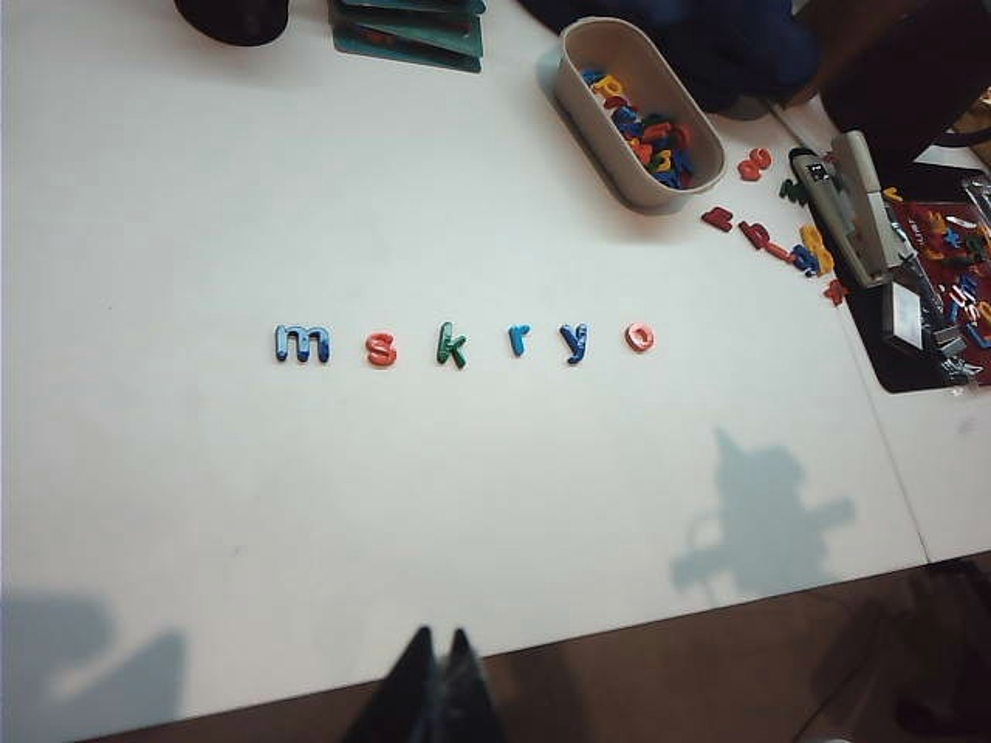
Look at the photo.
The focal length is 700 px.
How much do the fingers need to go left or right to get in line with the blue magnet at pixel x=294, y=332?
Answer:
137 millimetres left
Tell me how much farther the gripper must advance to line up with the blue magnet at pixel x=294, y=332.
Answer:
approx. 359 millimetres
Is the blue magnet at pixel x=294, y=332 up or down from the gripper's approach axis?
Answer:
down
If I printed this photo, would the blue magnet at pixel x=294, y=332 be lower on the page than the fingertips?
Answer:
no
